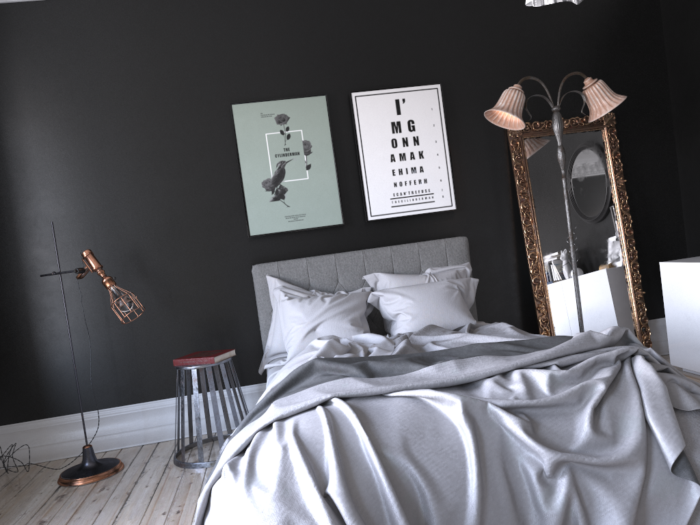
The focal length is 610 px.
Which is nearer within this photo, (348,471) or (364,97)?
(348,471)

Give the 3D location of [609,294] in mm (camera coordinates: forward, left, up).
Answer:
(5208, -2229, -175)

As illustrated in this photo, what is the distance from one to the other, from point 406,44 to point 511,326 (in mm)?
2615

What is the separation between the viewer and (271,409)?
8.91ft

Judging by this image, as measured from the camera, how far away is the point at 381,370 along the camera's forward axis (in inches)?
114

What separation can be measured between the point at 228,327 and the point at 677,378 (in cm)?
333

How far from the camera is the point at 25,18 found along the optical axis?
463 cm

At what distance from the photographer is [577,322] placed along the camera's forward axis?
516cm

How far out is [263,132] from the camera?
191 inches

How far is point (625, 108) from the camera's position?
535 centimetres

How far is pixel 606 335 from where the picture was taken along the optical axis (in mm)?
2889

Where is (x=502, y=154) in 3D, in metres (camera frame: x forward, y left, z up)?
(5.20, -1.31, 1.03)

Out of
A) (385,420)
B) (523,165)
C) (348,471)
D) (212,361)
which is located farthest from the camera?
(523,165)

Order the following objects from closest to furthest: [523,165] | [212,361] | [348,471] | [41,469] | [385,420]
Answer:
1. [348,471]
2. [385,420]
3. [212,361]
4. [41,469]
5. [523,165]

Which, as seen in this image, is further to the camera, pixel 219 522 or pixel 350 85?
pixel 350 85

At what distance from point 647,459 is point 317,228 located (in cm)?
315

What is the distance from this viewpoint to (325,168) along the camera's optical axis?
16.2ft

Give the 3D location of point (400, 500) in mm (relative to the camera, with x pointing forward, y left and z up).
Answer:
(2238, -186, -832)

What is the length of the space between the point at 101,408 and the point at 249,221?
188cm

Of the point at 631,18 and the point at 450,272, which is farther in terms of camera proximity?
the point at 631,18

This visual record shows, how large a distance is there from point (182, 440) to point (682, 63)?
5078 mm

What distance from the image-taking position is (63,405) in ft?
15.6

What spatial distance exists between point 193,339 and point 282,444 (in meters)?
2.68
